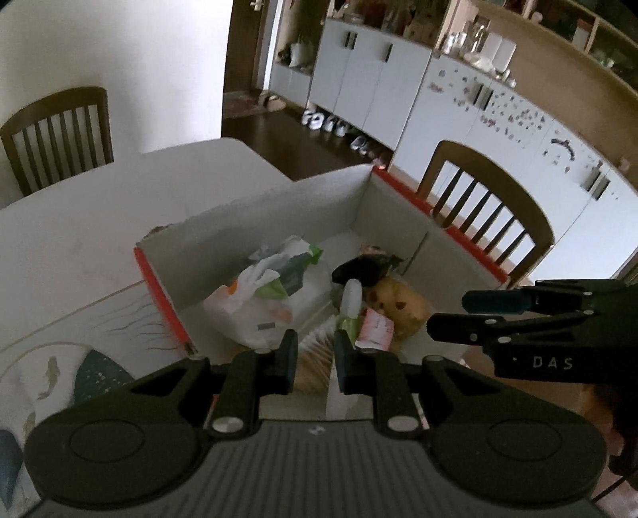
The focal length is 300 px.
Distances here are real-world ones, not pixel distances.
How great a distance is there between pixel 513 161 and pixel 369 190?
1520 mm

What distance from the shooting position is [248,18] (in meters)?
2.07

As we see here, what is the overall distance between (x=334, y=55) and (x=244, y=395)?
251.7 centimetres

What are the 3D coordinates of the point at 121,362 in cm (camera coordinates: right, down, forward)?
(-19.0, 9.6, 23.5)

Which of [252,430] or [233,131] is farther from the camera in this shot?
[233,131]

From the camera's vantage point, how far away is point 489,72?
1290 mm

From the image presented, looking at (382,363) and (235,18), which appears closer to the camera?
(382,363)

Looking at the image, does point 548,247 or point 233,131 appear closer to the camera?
point 548,247

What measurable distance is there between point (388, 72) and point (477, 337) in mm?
2090

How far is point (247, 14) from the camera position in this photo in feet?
6.65

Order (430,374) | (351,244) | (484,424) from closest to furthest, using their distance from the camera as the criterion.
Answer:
1. (484,424)
2. (430,374)
3. (351,244)

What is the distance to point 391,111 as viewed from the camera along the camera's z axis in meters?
1.83

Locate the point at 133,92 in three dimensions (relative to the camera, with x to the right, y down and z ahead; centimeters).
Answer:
(-69.2, -65.5, 83.1)

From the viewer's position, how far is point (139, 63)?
759 mm

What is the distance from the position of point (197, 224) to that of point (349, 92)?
223.2 centimetres

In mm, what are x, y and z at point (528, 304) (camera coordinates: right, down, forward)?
(160, 30, 181)

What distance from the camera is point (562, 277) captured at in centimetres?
135.4

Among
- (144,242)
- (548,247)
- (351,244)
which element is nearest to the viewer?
(144,242)

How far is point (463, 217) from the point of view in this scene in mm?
1703

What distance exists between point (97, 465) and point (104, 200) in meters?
0.45

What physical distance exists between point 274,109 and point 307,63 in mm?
567

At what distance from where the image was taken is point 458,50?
1.33 m

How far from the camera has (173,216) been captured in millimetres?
373
